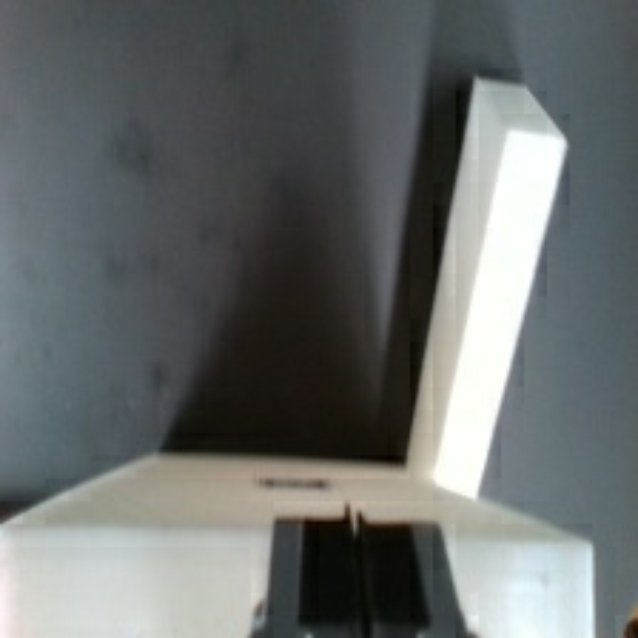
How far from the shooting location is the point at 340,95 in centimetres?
16.6

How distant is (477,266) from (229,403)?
0.371 feet

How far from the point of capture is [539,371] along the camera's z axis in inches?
8.54

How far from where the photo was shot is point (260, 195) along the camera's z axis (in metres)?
0.176

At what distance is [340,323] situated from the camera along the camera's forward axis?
198 millimetres

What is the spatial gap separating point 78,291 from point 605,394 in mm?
245

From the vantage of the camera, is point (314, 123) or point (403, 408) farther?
point (403, 408)

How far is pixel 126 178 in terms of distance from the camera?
0.555 ft

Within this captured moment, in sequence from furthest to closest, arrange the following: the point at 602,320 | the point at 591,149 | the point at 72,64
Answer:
the point at 602,320
the point at 591,149
the point at 72,64

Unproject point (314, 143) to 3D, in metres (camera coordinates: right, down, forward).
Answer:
(-0.003, -0.036, 0.171)

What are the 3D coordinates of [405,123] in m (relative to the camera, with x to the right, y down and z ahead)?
(0.031, -0.041, 0.171)

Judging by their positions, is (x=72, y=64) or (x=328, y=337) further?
(x=328, y=337)

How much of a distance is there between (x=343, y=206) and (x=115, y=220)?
0.291 ft

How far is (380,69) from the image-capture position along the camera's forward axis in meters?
0.164

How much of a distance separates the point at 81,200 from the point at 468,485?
16.8cm

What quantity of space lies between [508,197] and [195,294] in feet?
0.402

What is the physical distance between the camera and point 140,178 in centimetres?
17.0

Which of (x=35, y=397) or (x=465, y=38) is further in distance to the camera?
(x=35, y=397)

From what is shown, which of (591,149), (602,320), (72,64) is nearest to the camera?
(72,64)

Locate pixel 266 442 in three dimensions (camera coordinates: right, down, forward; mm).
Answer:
(-28, 35, 216)

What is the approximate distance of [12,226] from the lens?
172mm

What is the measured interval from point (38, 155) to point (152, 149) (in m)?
0.040

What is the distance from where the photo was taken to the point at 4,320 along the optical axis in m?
0.184
